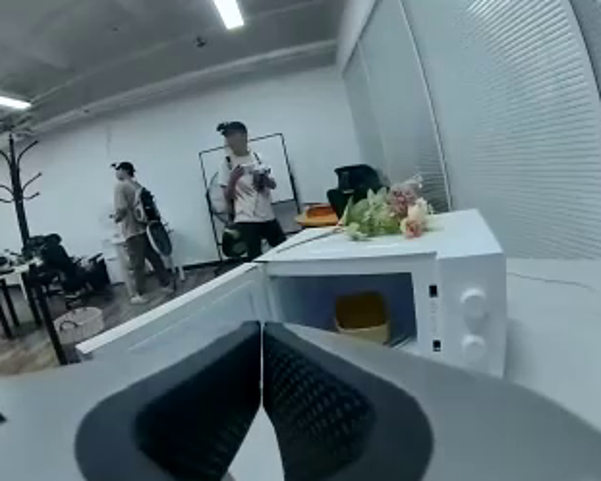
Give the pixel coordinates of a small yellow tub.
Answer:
(360,315)

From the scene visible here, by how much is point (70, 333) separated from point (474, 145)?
3034 mm

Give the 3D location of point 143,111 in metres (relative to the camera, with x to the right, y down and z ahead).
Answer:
(-2.600, -2.115, 4.100)

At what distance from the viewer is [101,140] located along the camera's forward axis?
13.763 ft

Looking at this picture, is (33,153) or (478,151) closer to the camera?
(478,151)

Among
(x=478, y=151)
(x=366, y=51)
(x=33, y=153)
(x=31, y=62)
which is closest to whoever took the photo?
(x=478, y=151)

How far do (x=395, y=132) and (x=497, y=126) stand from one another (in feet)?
4.856

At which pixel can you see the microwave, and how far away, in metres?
(462, 279), 0.440 metres

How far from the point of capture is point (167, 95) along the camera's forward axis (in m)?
4.045

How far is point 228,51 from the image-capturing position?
3810mm

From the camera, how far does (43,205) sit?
173.31 inches

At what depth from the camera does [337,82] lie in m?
4.008

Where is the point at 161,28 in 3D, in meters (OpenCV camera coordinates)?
(-2.110, -3.254, 3.432)

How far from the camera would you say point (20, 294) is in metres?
4.158

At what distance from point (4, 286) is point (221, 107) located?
4093 millimetres

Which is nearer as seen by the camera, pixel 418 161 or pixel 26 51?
pixel 418 161

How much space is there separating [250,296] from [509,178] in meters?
1.348

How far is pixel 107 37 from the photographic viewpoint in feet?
10.679

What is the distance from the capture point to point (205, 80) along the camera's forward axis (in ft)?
12.045
